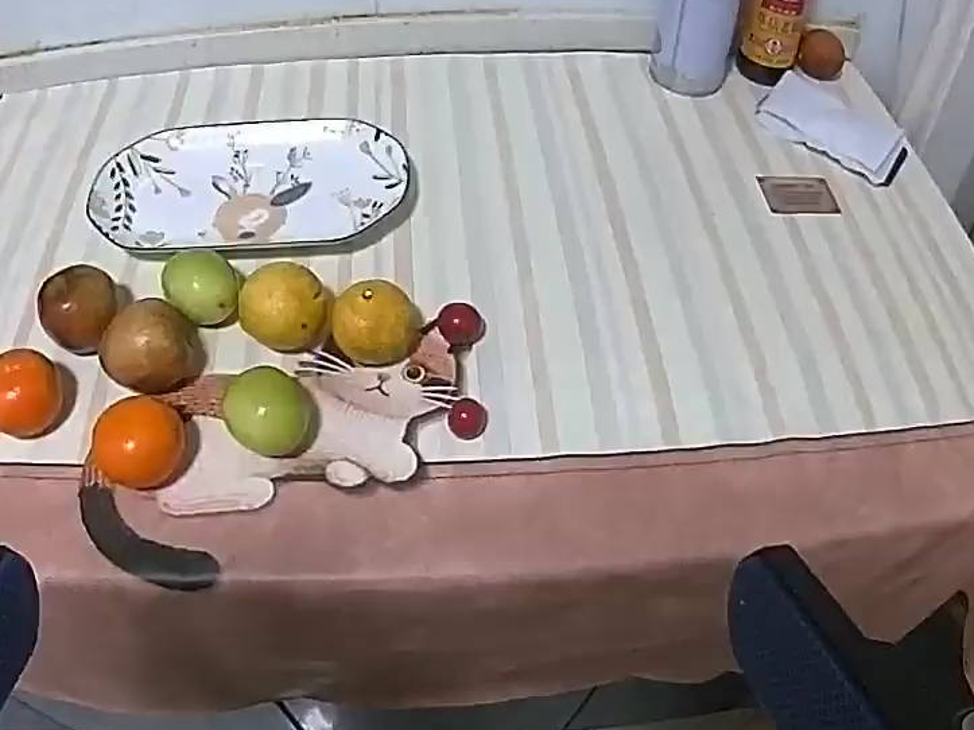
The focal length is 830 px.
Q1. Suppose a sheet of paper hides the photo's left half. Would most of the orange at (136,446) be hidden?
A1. Yes.

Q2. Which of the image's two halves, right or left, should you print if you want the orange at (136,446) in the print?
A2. Left.

